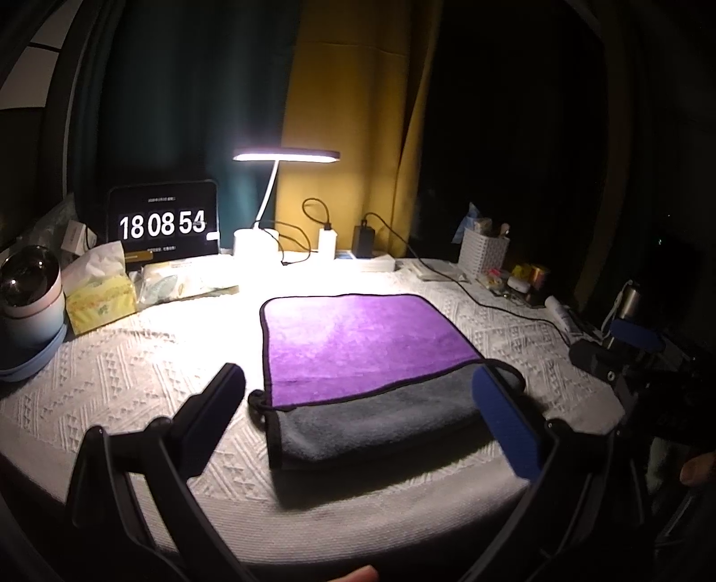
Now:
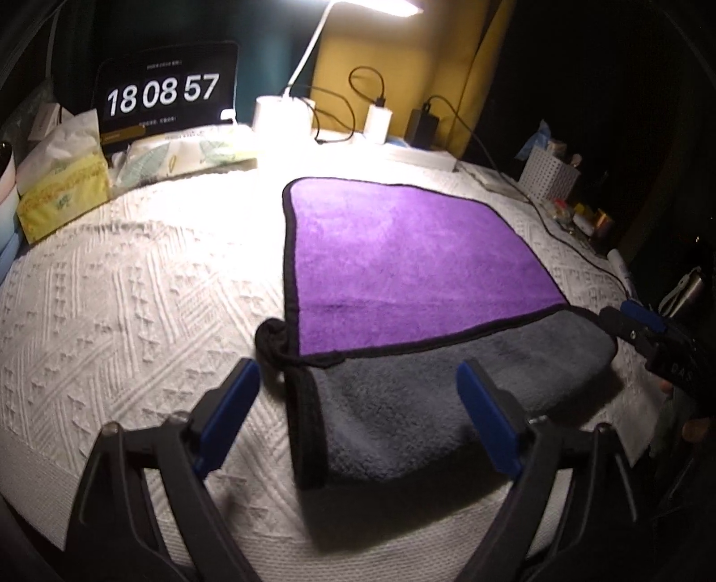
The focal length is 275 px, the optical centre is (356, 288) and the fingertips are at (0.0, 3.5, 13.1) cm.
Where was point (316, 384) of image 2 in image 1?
[279, 418]
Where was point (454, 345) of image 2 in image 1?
[366, 397]
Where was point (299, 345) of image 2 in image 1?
[271, 402]
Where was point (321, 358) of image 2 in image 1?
[284, 407]
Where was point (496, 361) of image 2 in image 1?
[396, 405]
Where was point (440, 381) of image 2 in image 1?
[352, 416]
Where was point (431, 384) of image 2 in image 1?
[346, 418]
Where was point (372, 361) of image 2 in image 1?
[311, 407]
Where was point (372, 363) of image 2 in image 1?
[310, 408]
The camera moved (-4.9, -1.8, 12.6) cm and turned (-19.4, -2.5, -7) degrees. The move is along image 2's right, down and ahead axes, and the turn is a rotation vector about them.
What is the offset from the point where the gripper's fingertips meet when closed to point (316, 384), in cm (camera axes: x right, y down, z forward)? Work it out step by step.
Match in image 1: (279, 418)
Lens distortion: too large to triangulate
Estimated depth ≈ 12.0 cm
Right of the camera ≈ -1.8 cm
Down from the camera ≈ 4.4 cm
From the fingertips = (right, down, depth) − fingertips = (-1.8, 4.4, 12.0) − (0.0, 3.5, 13.1) = (-1.8, 0.9, -1.1) cm
Between the fingers? yes
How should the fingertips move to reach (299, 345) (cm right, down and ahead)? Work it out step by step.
Match in image 1: (271, 402)
Lens distortion: too large to triangulate
Estimated depth ≈ 15.2 cm
Right of the camera ≈ -3.3 cm
Down from the camera ≈ 3.2 cm
From the fingertips = (right, down, depth) − fingertips = (-3.3, 3.2, 15.2) − (0.0, 3.5, 13.1) = (-3.3, -0.3, 2.1) cm
Between the fingers? no
